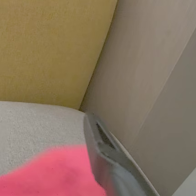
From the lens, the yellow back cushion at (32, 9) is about 37.3 cm away.
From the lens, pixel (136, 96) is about 43.1 cm away.
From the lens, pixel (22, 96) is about 46.5 cm away.
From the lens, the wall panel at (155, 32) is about 39.9 cm away.
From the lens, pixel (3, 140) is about 27.3 cm away.
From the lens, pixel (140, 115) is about 42.4 cm away.
